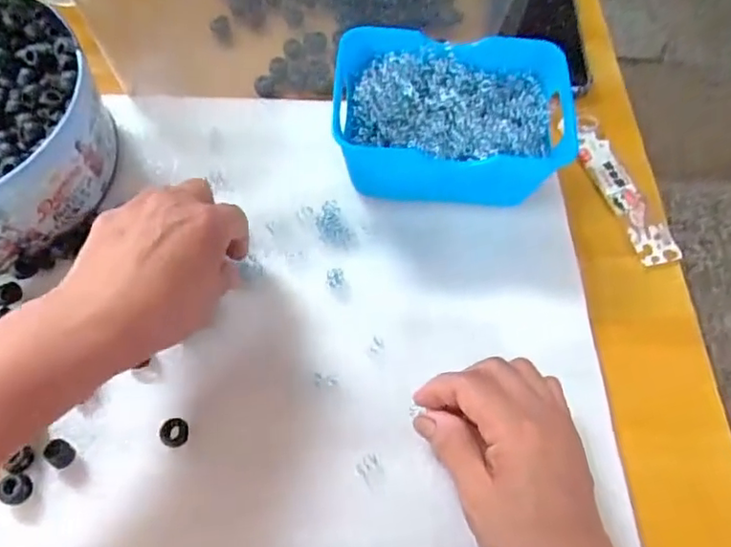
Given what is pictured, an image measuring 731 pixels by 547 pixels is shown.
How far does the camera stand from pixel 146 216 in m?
0.309

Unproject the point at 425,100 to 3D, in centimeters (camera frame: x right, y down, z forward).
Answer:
(4.0, -11.5, 40.6)

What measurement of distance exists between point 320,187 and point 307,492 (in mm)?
202

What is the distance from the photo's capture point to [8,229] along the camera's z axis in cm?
36.3

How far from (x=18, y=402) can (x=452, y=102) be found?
30.4cm

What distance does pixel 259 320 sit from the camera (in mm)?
377

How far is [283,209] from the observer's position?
419 millimetres

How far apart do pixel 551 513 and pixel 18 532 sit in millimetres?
268

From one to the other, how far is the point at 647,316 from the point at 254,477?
279 millimetres

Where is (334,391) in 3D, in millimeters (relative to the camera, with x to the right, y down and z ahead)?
(-18, 69, 359)

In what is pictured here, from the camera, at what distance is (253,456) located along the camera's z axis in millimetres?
347

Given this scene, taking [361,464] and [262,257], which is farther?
[262,257]

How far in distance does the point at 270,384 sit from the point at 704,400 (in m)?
0.269

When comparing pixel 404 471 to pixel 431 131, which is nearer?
pixel 404 471

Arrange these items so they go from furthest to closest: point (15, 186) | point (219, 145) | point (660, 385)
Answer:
point (219, 145) > point (660, 385) > point (15, 186)

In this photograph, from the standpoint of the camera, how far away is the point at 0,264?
1.232 feet

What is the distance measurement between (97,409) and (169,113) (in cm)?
23.4

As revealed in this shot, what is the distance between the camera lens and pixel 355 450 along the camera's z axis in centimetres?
34.6

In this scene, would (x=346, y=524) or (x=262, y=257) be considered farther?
(x=262, y=257)

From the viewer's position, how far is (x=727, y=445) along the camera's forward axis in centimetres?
36.9

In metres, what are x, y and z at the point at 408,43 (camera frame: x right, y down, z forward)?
(0.029, -0.155, 0.412)

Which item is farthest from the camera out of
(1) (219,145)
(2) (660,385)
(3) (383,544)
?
(1) (219,145)

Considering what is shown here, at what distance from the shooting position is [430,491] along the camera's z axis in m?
0.334
